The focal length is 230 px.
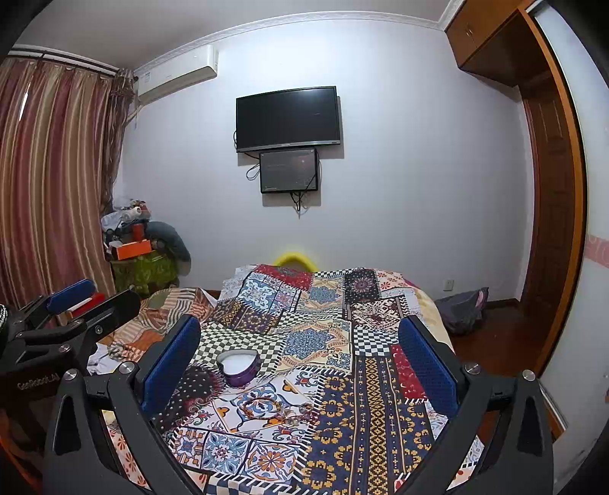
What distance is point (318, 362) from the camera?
439 mm

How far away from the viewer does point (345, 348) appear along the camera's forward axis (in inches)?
19.62

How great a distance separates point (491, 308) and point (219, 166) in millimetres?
2565

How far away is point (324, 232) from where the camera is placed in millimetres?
1616

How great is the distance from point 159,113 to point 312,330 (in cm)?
219.0

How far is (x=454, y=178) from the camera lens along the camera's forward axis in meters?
1.348

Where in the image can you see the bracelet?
(262, 406)

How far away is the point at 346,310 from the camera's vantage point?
72.6 centimetres

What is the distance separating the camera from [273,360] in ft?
1.632

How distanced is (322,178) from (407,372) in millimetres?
1357

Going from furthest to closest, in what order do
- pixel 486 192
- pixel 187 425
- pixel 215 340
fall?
pixel 486 192 → pixel 215 340 → pixel 187 425

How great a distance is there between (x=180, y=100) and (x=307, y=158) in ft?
4.227

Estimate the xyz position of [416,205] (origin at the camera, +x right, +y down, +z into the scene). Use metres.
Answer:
(0.828, -0.324, 1.454)

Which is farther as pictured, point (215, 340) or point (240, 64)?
point (240, 64)

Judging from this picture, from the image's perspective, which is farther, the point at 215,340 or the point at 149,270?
the point at 149,270

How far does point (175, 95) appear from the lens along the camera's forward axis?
1531 mm

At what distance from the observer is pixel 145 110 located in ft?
5.264

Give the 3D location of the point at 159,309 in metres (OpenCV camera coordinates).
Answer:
(-0.728, 0.307, 1.070)
